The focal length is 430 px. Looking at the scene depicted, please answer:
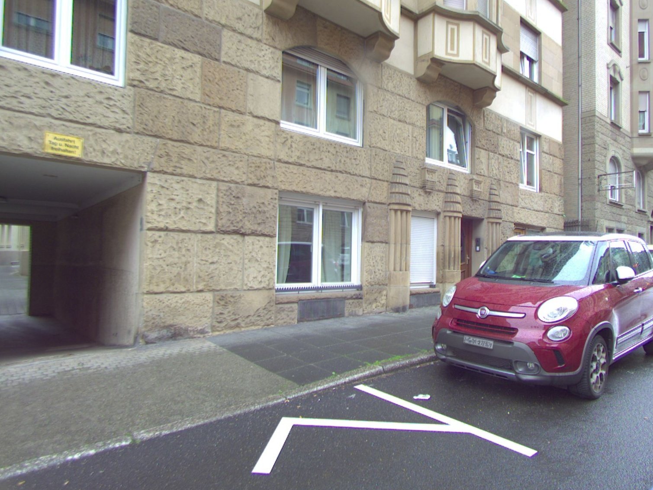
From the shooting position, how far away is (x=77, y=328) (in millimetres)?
9799

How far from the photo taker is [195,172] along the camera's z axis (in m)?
6.38

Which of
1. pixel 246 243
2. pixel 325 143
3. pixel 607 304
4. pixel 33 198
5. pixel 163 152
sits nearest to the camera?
pixel 607 304

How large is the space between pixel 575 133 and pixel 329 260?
13.5 meters

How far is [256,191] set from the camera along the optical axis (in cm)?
700

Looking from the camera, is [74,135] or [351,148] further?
[351,148]

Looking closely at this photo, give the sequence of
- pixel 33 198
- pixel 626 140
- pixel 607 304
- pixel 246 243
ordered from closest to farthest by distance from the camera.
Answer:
pixel 607 304 < pixel 246 243 < pixel 33 198 < pixel 626 140

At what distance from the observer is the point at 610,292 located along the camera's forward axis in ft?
14.4

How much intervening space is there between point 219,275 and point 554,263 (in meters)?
5.33

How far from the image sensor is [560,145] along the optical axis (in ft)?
45.8

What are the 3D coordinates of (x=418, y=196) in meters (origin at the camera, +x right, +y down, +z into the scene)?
(2.05, -1.03, 9.42)

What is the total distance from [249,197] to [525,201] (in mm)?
9071

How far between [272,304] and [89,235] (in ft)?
15.0

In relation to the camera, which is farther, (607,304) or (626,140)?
(626,140)

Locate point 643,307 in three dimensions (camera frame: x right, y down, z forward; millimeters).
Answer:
(3798, 717, 4970)

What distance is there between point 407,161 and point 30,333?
28.6 ft

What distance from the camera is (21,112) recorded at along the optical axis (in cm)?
514

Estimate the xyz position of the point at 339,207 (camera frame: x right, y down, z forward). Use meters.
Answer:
(0.26, -0.71, 8.35)

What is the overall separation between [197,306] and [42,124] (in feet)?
9.54

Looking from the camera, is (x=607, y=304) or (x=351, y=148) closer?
(x=607, y=304)

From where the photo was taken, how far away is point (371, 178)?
337 inches

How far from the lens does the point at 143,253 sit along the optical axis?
6000 millimetres

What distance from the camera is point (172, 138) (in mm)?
6186
